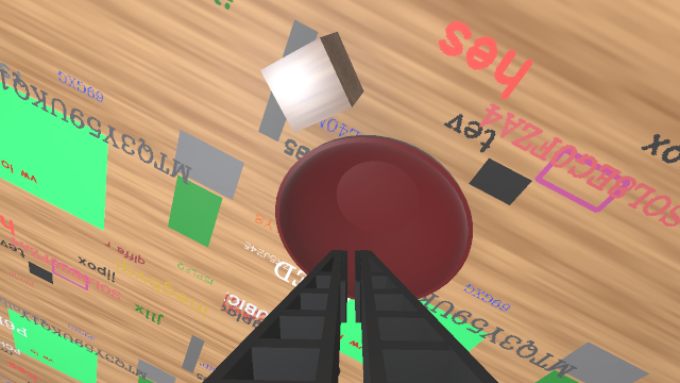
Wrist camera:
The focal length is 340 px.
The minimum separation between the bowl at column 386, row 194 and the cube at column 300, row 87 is 1 centimetre.
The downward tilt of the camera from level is 58°.
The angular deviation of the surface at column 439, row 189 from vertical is 42°.
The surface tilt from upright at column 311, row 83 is 90°.
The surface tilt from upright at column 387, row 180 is 90°.
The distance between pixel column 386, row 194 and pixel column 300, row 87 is 7 centimetres.
